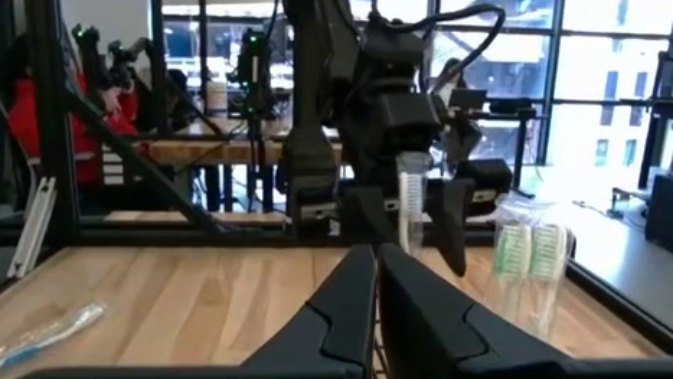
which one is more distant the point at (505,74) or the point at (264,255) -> The point at (505,74)
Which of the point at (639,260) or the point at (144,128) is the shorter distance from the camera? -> The point at (144,128)
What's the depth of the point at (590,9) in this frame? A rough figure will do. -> 4.5 m
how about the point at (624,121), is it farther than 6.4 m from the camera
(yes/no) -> No
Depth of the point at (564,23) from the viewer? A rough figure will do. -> 4.5 m
